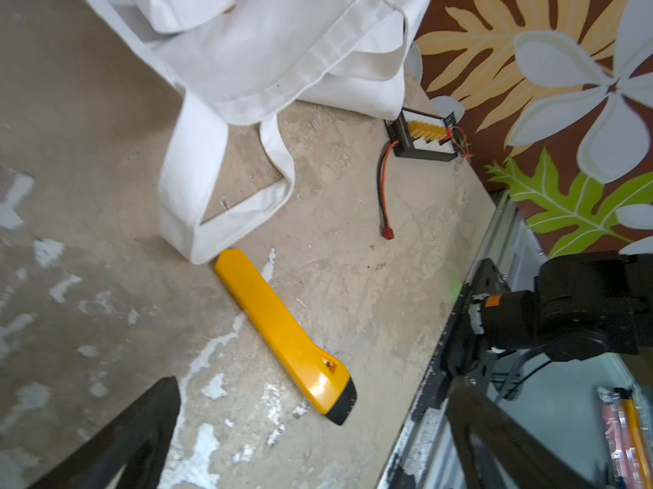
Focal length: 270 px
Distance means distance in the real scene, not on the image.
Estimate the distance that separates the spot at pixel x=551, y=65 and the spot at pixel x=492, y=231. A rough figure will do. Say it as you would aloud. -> Twenty-five centimetres.
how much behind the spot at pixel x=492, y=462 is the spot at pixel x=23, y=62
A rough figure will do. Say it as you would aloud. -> Nine centimetres.
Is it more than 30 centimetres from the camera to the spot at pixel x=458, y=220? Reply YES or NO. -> YES.
